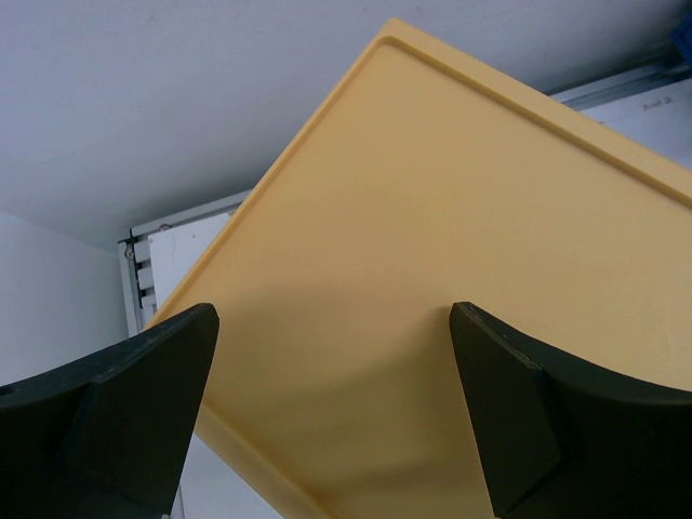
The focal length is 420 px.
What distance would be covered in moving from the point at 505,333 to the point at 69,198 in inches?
17.04

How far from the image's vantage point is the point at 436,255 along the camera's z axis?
15.3 cm

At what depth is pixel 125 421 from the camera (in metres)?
0.091

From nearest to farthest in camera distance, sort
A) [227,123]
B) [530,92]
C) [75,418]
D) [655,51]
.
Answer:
[75,418], [530,92], [227,123], [655,51]

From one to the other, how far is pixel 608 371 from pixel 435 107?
11.8cm

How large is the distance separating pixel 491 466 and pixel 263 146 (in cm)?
35.4

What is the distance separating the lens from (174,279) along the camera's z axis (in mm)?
414

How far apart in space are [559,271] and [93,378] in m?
0.140

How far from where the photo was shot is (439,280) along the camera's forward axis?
0.151 meters

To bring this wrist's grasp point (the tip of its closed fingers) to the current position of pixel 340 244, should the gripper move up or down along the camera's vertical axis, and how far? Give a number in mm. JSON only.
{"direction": "up", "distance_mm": 24}

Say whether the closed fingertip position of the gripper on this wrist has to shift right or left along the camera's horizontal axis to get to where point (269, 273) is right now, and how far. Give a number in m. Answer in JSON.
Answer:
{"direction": "left", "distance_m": 0.024}

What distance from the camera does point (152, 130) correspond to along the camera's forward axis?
343 millimetres

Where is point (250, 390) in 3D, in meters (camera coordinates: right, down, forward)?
(-0.036, 0.045, 0.152)

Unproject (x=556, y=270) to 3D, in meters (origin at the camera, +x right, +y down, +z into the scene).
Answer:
(0.072, 0.002, 0.146)

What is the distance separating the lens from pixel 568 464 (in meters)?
0.072

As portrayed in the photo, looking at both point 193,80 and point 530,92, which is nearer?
point 530,92

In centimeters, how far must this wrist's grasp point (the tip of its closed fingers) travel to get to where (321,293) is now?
1.0

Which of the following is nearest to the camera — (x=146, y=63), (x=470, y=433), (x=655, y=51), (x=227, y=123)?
(x=470, y=433)

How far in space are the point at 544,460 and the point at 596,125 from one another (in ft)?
0.414

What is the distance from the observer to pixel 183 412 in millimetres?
121

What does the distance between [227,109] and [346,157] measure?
218 millimetres

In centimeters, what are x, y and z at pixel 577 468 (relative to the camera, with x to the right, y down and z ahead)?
(3.8, 3.4, 6.9)

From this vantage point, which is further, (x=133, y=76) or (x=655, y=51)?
(x=655, y=51)

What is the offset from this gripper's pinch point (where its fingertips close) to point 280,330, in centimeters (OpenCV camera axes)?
(-1.9, 0.7, 0.6)

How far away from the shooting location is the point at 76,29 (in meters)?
0.246

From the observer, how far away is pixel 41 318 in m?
0.405

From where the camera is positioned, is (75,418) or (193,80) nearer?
(75,418)
